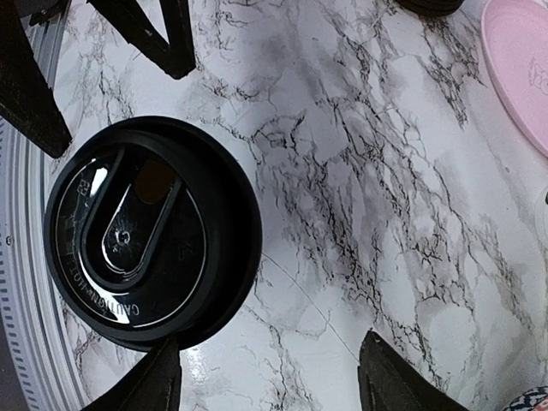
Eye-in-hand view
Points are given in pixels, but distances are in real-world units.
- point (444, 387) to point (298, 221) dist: 19 centimetres
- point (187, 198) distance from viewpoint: 9 centimetres
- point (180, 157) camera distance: 9 centimetres
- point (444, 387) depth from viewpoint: 18 centimetres
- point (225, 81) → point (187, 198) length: 17 centimetres
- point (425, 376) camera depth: 18 centimetres
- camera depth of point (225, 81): 23 centimetres
